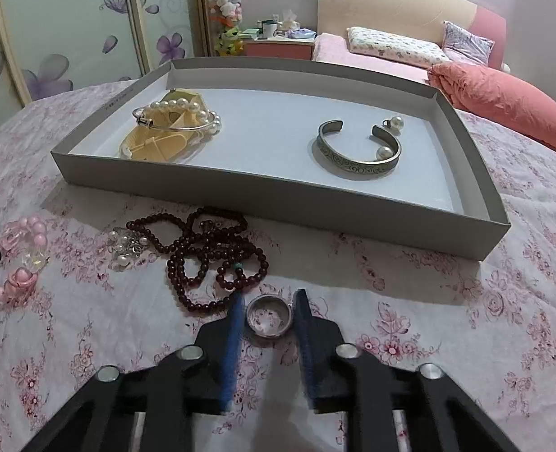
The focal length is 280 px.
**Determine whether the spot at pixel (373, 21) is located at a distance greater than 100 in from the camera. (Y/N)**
N

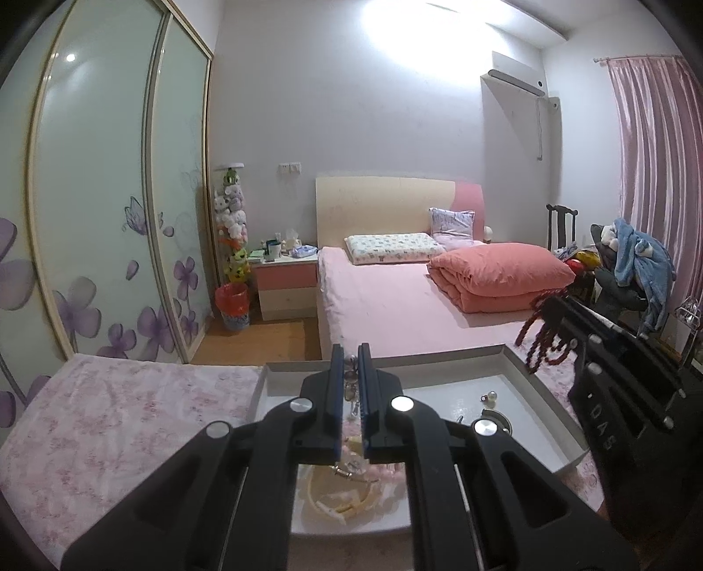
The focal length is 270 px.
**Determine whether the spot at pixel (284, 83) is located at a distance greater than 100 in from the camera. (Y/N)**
N

